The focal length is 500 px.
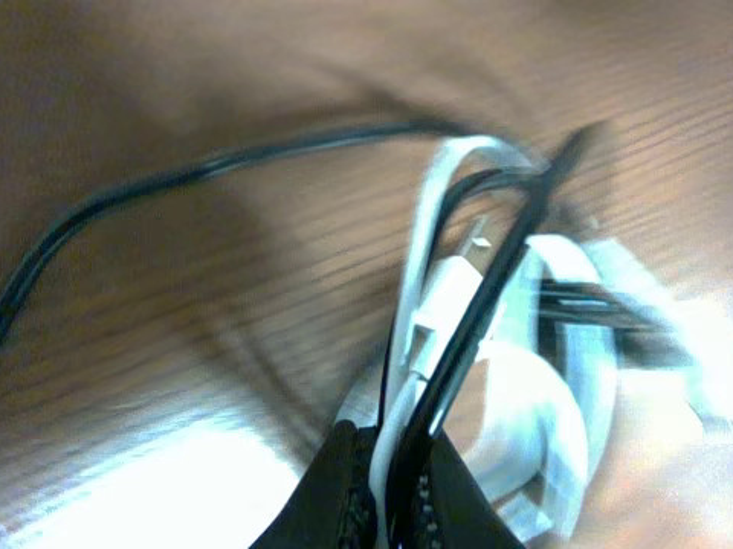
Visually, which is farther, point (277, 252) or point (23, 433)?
point (277, 252)

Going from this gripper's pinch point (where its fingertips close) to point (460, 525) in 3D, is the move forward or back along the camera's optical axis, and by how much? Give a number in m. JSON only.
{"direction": "back", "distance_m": 0.037}

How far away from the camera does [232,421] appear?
0.130 metres

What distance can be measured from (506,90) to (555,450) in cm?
13.5

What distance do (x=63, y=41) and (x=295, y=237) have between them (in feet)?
0.221

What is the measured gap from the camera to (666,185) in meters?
0.217

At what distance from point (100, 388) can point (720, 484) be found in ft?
0.959

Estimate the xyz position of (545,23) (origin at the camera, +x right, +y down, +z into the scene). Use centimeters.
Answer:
(6.6, -9.3, 17.9)

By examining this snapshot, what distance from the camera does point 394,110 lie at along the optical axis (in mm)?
150

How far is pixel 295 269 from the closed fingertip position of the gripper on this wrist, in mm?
59

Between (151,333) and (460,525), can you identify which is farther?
(151,333)

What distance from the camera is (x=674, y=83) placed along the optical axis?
21.8 centimetres

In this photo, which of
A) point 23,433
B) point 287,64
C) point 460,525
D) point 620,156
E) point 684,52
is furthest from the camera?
point 684,52

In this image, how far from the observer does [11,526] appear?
10.9cm

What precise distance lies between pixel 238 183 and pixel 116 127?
0.098 ft

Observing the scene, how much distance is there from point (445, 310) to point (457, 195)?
37 mm

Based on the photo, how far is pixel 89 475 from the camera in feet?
0.378

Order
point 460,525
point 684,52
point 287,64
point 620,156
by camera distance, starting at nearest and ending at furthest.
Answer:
point 460,525, point 287,64, point 620,156, point 684,52

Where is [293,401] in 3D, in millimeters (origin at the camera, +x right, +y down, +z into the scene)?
(-20, 35, 138)

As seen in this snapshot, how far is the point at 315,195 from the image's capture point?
0.139m

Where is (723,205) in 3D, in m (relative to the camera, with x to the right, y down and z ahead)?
(0.181, -0.035, 0.242)

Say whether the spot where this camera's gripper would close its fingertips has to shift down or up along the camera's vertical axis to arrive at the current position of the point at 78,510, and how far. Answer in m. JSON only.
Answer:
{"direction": "down", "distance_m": 0.020}

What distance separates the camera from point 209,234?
0.414 feet

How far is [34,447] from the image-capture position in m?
0.110

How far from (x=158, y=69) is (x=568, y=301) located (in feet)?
0.508

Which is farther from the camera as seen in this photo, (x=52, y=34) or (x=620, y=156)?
(x=620, y=156)

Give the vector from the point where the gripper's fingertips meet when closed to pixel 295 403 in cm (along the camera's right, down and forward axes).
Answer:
(-2.3, 0.2, 4.3)
